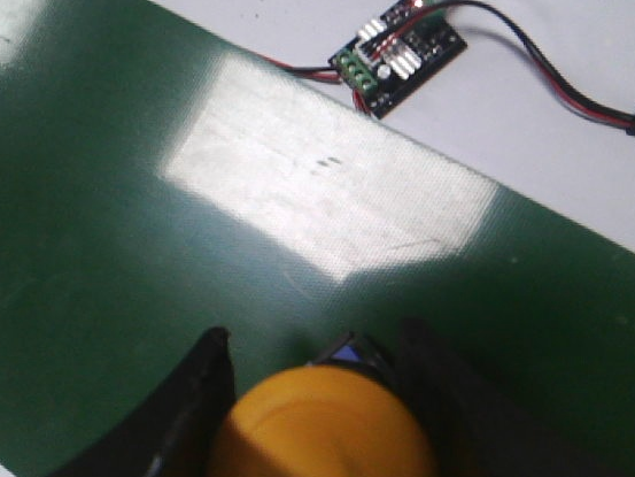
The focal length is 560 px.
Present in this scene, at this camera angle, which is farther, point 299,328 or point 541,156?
point 541,156

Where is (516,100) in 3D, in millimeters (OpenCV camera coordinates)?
(82, -57, 235)

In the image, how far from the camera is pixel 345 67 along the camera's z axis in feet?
0.764

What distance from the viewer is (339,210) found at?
16.9 cm

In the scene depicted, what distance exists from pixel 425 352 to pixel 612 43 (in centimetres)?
19.8

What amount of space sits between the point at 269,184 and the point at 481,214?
0.063 meters

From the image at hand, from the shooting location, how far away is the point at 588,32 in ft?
0.774

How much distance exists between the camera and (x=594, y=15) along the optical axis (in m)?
0.237

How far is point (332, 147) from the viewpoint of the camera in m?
0.171

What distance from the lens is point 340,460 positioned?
0.082 meters

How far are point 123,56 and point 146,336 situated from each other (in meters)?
0.092

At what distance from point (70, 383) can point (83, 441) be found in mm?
18

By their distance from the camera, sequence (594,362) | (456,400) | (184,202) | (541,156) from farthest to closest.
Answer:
(541,156) > (184,202) > (594,362) > (456,400)

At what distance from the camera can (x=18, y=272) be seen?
182 mm

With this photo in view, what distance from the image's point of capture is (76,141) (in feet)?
0.605

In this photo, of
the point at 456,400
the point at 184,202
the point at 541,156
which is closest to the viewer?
the point at 456,400

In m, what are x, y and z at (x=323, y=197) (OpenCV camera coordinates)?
(0.002, -0.012, 0.170)

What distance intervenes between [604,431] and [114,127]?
0.168 m

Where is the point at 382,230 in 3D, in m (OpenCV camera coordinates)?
(0.019, -0.002, 0.166)

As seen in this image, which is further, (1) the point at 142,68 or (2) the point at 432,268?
(1) the point at 142,68

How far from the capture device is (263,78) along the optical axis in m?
0.177

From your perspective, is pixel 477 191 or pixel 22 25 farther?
pixel 22 25

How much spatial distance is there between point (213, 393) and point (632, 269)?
0.120 meters
